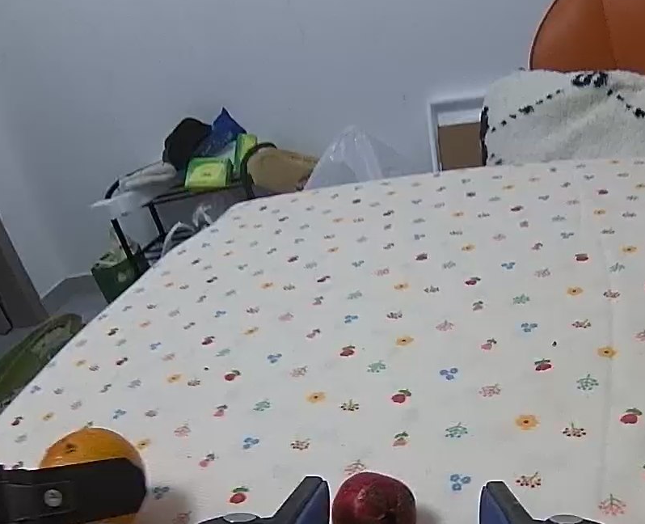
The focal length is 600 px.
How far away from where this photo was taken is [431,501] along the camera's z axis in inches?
6.93

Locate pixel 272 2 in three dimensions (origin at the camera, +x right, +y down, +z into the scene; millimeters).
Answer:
(-162, -762, 1662)

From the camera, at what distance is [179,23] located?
1.804 meters

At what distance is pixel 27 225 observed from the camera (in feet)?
8.173

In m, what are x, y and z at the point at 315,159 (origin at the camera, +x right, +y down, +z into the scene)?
(-0.024, -0.300, 1.760)

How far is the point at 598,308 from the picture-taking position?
0.239 meters

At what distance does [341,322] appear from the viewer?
293 millimetres

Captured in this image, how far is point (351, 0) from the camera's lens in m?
1.576

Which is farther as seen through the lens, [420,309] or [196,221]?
[196,221]

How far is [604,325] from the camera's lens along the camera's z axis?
227mm

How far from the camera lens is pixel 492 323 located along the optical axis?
252 millimetres

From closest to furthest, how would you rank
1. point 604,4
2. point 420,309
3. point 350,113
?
1. point 420,309
2. point 604,4
3. point 350,113

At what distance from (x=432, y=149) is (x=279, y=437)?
4.885 ft

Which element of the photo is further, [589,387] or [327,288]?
[327,288]

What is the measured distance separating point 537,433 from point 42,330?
2.650 metres

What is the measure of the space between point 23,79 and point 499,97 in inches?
81.17

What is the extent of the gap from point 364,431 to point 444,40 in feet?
4.936

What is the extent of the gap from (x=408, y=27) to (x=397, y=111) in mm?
249

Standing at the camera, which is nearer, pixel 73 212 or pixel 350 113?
pixel 350 113

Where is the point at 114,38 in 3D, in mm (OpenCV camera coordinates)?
(-731, -785, 1915)

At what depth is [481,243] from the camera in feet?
1.065

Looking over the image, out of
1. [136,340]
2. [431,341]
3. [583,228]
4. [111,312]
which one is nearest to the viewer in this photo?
[431,341]

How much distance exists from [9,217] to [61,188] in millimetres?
352
